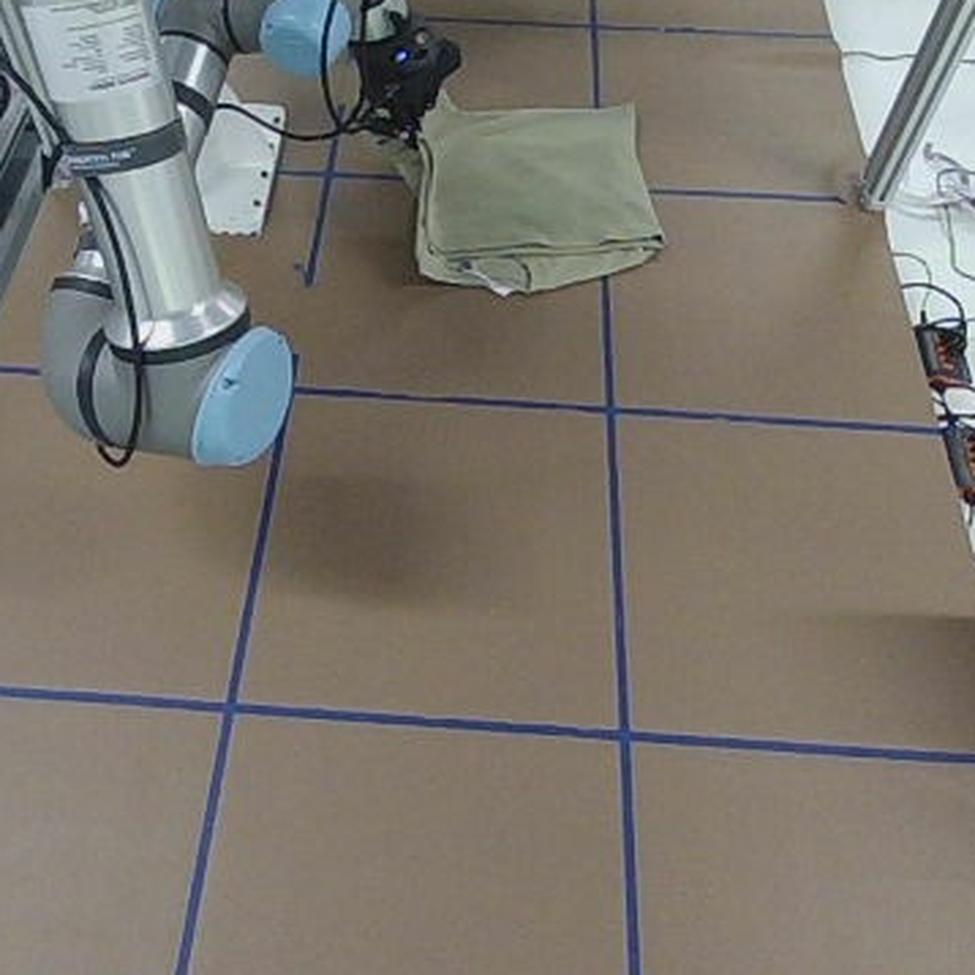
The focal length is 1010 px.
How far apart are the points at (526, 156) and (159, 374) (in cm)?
88.1
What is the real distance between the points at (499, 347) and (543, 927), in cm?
67.6
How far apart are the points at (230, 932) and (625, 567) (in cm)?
53.9
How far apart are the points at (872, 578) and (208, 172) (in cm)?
101.3
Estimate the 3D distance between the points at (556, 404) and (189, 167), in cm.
62.6
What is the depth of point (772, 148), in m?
1.516
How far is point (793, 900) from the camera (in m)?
0.919
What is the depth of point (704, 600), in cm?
109.1
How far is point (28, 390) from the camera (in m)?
1.253
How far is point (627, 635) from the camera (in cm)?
106.4
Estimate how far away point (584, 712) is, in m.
1.018
